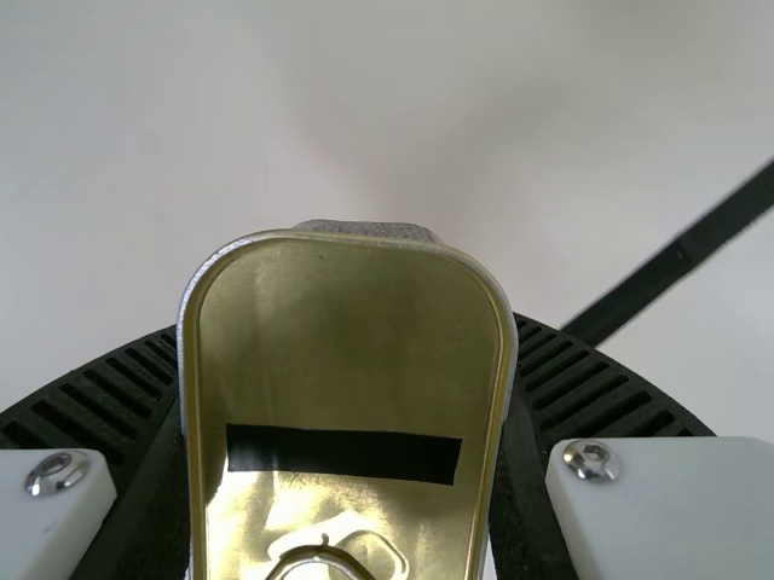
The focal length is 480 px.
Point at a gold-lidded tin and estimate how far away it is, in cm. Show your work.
Pixel: (316, 335)
Endpoints: (182, 404), (507, 404)
Size in the image = 507 - 182 = 325 px
Physical size ~ 5.5 cm
Distance from the camera = focal length * physical size / size in the image = 480 * 5.5 / 325 = 8.1 cm
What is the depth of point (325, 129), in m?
0.211
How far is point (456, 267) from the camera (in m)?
0.078
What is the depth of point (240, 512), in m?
0.084
